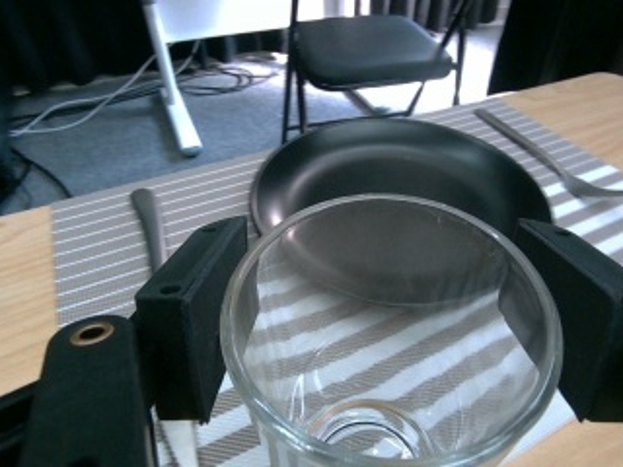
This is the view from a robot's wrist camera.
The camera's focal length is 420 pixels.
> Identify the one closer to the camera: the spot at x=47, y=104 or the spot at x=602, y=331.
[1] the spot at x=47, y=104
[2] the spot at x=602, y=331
[2]
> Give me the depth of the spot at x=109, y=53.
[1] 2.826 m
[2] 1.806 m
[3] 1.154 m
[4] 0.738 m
[2]
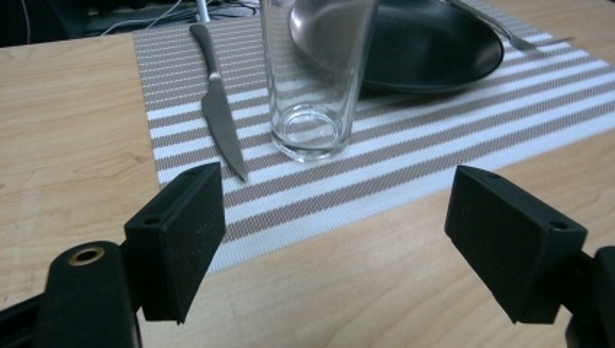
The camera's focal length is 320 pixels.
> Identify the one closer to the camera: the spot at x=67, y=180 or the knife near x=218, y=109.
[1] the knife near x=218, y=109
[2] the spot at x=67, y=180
[2]
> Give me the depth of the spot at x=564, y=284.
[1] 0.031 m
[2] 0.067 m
[2]
